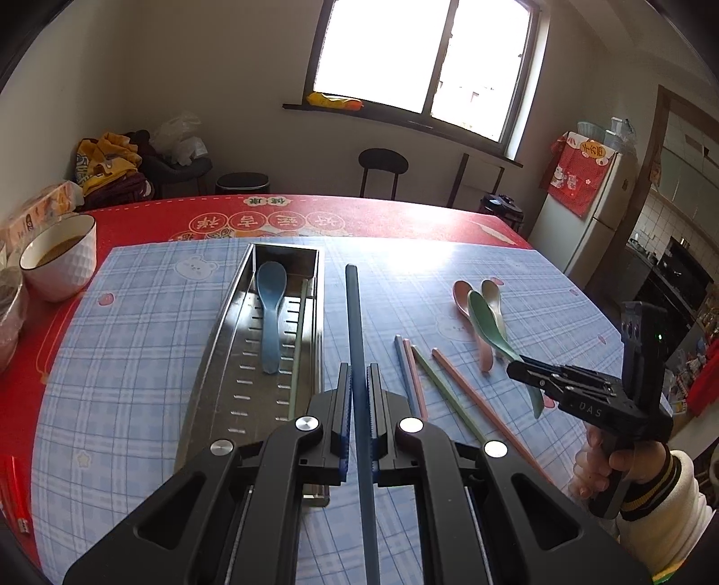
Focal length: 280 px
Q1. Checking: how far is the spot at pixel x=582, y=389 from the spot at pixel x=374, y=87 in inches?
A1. around 60.3 inches

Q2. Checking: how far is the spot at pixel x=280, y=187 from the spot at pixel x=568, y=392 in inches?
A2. around 52.2 inches

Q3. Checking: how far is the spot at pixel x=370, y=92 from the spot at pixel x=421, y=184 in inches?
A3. around 23.4 inches

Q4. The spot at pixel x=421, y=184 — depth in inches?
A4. around 56.9 inches

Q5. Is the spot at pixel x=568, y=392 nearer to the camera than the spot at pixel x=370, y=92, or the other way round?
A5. the spot at pixel x=568, y=392

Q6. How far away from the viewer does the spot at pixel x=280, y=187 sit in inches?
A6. around 47.7 inches

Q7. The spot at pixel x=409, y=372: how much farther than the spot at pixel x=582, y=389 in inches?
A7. around 4.1 inches

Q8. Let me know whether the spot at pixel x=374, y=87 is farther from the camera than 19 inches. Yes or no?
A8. yes

